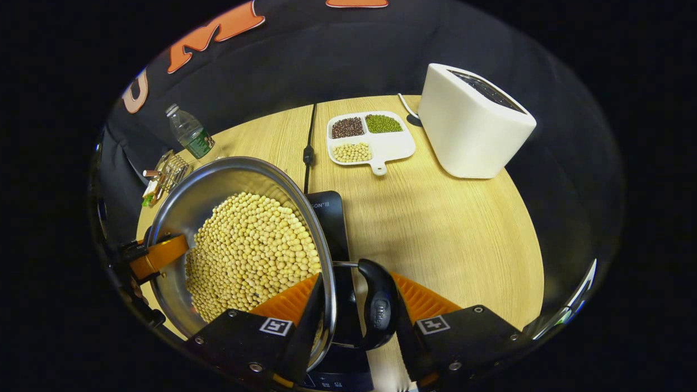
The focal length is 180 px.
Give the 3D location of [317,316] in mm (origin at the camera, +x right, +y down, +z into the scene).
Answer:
(-21, 87, 89)

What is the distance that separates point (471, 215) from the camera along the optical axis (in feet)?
0.696

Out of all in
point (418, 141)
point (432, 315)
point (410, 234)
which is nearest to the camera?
point (432, 315)

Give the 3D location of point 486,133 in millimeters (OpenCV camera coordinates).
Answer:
(167, -88, 156)

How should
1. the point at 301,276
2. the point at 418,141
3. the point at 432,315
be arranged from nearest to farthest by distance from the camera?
the point at 432,315 → the point at 301,276 → the point at 418,141

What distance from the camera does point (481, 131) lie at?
0.516 feet

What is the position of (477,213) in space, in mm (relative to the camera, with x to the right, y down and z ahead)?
(189, 27, 212)

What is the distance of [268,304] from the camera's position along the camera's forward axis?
8.6cm

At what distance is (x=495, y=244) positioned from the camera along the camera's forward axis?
0.597 ft

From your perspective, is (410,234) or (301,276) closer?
(301,276)

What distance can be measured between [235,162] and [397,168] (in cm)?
22.6

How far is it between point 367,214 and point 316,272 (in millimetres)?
113

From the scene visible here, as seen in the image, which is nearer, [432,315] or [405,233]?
[432,315]

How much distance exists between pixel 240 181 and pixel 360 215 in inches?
6.34

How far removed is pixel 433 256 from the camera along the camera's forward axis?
0.192m

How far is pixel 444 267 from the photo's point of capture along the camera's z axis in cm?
18.2

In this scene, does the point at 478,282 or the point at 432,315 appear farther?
the point at 478,282

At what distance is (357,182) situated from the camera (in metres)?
0.264

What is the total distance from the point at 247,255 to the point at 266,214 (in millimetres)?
61

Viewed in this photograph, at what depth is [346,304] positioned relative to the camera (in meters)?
0.148

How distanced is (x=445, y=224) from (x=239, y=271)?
269 mm

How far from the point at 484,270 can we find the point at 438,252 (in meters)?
0.081

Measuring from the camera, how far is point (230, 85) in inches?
12.43
